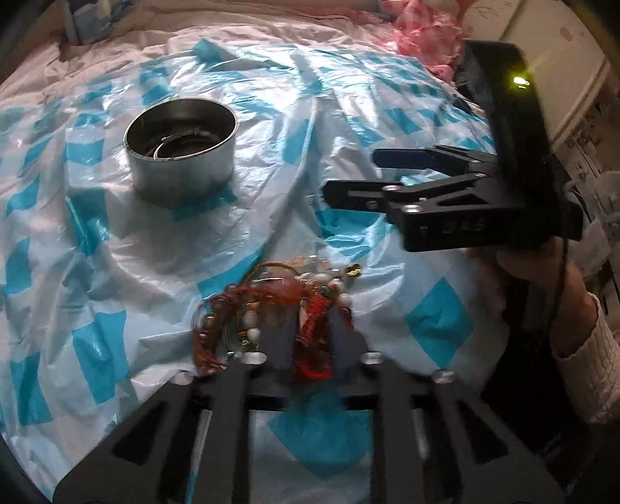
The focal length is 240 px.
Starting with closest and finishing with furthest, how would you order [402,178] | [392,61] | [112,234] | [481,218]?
[481,218], [112,234], [402,178], [392,61]

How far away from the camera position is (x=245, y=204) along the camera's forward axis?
18.5 cm

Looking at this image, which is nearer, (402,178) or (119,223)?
(119,223)

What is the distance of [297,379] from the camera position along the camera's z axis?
11.6 centimetres

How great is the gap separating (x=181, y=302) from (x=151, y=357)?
1.59 inches

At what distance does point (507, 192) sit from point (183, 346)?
194mm

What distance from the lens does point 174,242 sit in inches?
6.04

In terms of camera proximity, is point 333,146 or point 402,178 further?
point 402,178

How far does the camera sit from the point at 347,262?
17.4 cm

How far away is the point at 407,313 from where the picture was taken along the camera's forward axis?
0.149 metres

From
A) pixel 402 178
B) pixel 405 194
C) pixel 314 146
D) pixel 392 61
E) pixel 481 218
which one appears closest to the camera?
pixel 481 218

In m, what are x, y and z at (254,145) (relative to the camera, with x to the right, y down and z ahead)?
(-0.055, -0.108, 0.221)

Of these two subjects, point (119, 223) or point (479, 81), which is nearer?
point (479, 81)

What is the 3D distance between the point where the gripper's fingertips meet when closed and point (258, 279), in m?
0.040

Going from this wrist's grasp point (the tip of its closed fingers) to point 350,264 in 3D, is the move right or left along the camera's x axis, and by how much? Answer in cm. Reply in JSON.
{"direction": "right", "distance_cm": 3.1}

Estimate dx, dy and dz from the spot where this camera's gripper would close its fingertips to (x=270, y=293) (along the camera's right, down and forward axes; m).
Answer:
(-0.021, -0.012, 0.000)

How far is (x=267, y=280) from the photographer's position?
0.476 feet

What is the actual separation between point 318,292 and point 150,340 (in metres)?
0.100

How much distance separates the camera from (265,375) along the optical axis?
0.072 metres

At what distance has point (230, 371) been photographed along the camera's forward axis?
0.229 ft

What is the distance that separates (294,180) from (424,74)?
30.25 inches

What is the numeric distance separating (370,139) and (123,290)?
0.294 metres

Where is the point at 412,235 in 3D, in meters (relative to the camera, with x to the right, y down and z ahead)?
(0.043, -0.007, 0.091)

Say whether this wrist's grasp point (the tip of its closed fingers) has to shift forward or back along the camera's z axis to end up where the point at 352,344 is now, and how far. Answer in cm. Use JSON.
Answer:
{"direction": "back", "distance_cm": 4.2}

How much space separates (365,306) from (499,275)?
107 millimetres

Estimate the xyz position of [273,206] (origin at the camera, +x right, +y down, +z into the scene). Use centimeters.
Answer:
(-2.6, -3.4, 17.5)

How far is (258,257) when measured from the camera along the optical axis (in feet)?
0.516
